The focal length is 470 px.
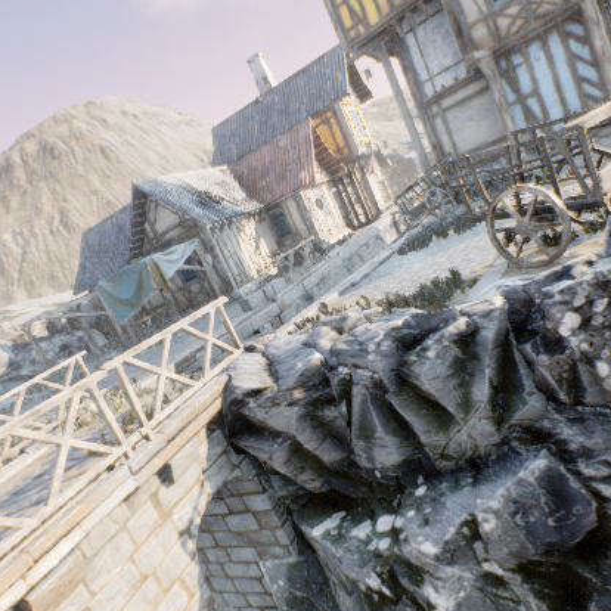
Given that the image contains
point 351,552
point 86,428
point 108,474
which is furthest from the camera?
point 86,428

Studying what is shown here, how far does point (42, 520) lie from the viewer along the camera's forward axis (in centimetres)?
471

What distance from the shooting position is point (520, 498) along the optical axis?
5.57 m

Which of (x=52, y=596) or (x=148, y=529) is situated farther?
(x=148, y=529)

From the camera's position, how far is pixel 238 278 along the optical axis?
2109 centimetres

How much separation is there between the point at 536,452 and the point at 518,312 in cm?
166

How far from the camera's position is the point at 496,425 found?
5.79m

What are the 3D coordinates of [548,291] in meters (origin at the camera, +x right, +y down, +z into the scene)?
(2.66, -0.14, 5.37)

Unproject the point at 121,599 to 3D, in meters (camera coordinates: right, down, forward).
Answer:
(-2.20, 3.51, 5.41)

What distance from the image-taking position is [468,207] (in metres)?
7.47

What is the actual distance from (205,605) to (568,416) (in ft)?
17.5

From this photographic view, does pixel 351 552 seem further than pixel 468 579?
Yes

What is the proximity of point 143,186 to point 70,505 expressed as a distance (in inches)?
680

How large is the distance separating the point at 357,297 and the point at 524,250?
11.1ft

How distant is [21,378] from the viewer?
23.7m

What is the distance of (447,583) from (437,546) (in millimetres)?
494

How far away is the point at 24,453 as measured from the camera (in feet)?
28.5

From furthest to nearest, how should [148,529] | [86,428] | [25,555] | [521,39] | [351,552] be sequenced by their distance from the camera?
[521,39] > [86,428] > [351,552] > [148,529] > [25,555]

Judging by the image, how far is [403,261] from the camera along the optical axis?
468 inches

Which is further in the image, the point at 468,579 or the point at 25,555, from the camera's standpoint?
the point at 468,579

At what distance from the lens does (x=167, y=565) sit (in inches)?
239

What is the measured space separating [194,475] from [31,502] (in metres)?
2.17

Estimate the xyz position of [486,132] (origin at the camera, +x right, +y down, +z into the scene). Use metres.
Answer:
(6.39, -6.14, 17.38)
